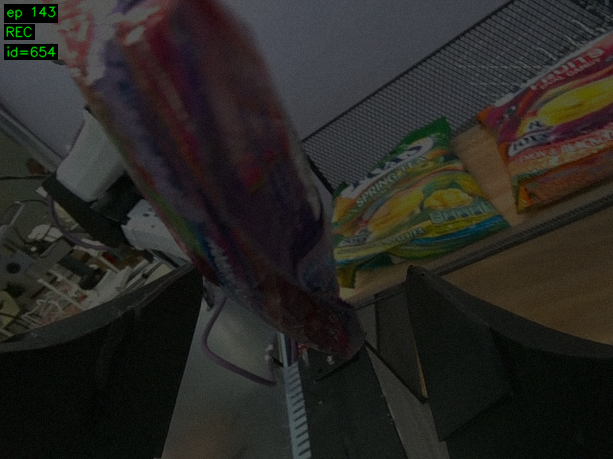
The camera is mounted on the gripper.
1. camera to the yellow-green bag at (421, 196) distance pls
approx. 27.3 centimetres
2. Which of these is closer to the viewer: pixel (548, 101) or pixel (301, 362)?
pixel (548, 101)
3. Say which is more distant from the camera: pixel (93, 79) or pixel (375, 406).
pixel (375, 406)
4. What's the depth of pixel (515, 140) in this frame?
approx. 24.9 centimetres
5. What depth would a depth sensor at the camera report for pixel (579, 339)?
approx. 7.5 centimetres
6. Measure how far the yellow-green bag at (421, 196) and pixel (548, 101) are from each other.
approx. 10.1 centimetres
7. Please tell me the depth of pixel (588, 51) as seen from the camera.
approx. 25.3 centimetres
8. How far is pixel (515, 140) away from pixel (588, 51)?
approx. 8.2 centimetres
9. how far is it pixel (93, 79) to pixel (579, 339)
approx. 10.5 centimetres
